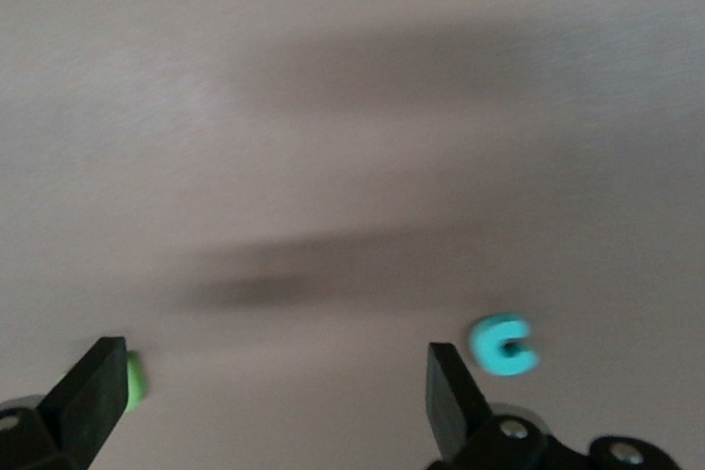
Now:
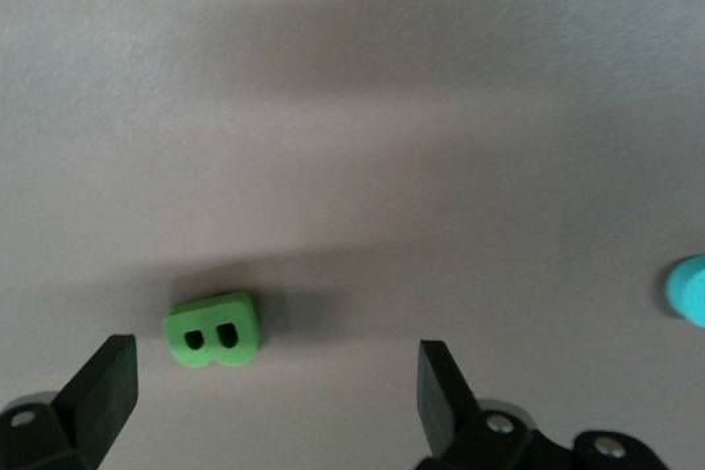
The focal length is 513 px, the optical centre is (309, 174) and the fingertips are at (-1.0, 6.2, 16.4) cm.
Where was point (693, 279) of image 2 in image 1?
[488, 334]
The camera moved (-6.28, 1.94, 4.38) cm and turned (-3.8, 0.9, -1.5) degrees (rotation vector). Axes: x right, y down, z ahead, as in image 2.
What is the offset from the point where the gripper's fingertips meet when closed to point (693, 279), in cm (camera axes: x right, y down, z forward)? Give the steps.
In image 1: (488, 334)
Lens distortion: small
Without the rotation = (488, 334) rotated by (3.8, -0.9, 1.5) degrees = (472, 301)
Shift in x = 472 - 693 = -221 px
Pixels from centre = 472 - 309 = 163 px
Depth = (focal length * move right - pixels from centre * move ahead) / shift = (513 * (-6.28) - 163 * 4.38) / (-221) = (-3221.64 - 713.94) / (-221) = -3935.58 / (-221) = 17.8 cm
Right of the camera: about 13.5 cm
Down from the camera: about 3.7 cm
Offset = (right, down, depth) - fingertips = (13.5, 3.7, 17.8) - (-1.0, 6.2, 16.4) = (14.5, -2.5, 1.4) cm
Between the fingers? no
